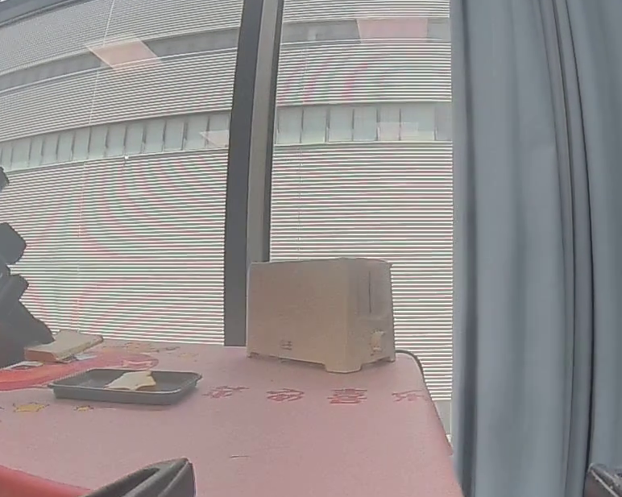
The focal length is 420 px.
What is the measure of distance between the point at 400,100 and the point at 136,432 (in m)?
1.039

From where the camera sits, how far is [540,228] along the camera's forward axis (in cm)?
79.0

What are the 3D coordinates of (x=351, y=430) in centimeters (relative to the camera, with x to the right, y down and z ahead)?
(3.1, 15.5, 34.0)

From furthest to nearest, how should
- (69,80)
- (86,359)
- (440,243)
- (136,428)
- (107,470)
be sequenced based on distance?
(69,80) > (440,243) > (86,359) > (136,428) > (107,470)

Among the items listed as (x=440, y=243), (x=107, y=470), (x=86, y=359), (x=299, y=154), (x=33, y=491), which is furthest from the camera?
(x=299, y=154)

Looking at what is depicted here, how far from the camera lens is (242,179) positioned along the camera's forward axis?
3.715ft

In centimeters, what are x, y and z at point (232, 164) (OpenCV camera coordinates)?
(-21.5, -22.5, 114.3)

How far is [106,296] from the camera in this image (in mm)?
1303

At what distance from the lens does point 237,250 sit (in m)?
1.119

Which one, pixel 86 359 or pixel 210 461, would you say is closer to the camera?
pixel 210 461

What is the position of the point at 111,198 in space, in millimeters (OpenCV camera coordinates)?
(-640, -160, 1319)

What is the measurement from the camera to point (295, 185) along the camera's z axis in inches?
45.76

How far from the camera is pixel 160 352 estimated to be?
0.733 m

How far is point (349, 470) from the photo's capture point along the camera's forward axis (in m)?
0.257

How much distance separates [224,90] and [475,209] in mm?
830

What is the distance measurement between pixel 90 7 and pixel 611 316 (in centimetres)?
196.3

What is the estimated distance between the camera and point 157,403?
0.412m

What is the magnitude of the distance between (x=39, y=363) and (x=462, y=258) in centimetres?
81.6

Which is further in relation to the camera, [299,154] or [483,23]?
[299,154]

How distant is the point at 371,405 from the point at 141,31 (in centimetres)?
146.1

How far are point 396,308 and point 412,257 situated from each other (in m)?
0.142

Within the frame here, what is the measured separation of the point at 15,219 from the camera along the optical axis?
1.424m

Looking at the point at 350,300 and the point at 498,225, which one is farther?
the point at 498,225
